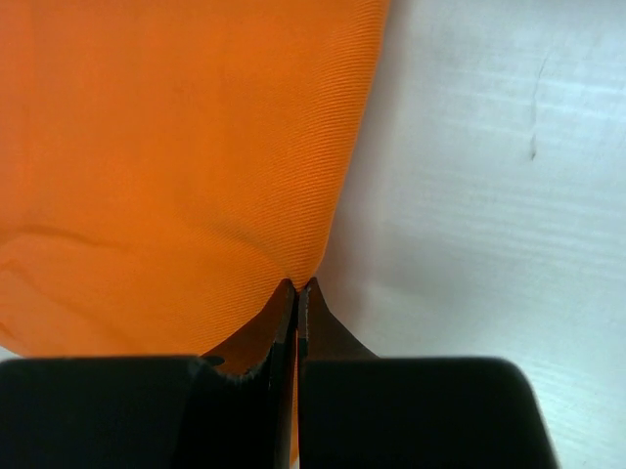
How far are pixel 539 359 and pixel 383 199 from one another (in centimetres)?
9.9

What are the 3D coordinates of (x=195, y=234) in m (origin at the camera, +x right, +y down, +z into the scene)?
(-0.062, -0.001, 0.199)

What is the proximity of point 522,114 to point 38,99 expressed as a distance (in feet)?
0.868

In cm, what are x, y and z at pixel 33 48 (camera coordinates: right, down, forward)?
(-16.6, -11.1, 22.5)

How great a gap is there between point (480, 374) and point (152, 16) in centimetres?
22.3

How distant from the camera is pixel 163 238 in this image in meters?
0.210

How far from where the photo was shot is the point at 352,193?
0.620 feet

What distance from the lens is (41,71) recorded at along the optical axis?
0.226m

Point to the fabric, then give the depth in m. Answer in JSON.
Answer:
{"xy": [176, 147], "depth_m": 0.201}

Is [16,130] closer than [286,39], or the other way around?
[286,39]

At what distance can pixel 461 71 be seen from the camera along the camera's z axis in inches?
6.48

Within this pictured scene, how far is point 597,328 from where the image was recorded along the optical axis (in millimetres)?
159

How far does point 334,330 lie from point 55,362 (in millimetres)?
65

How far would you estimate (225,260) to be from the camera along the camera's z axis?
18.9cm

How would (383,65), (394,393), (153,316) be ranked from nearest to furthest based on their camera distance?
(394,393), (383,65), (153,316)

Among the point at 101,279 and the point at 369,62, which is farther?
the point at 101,279

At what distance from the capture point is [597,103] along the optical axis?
0.488 feet

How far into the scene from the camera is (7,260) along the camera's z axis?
255mm
